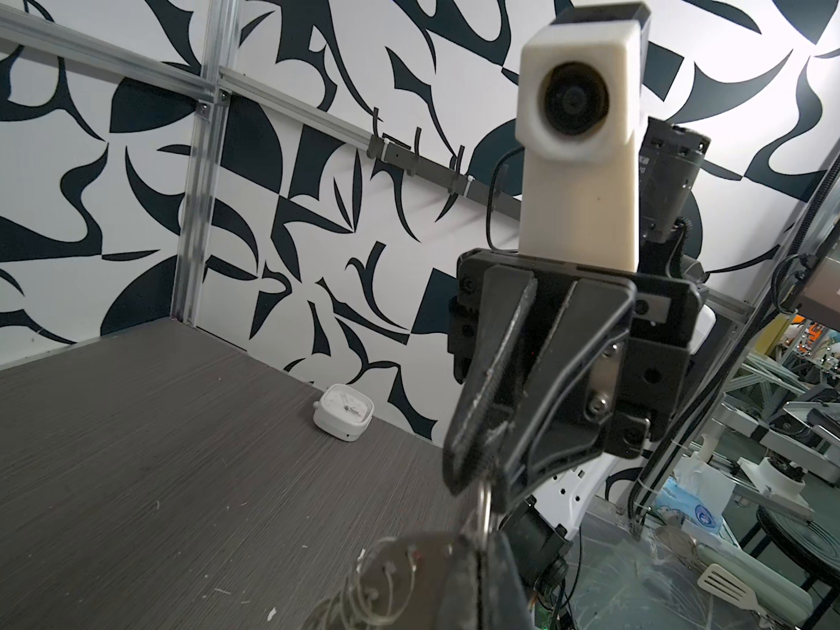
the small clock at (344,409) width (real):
4 inches.
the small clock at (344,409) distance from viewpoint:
27 inches.
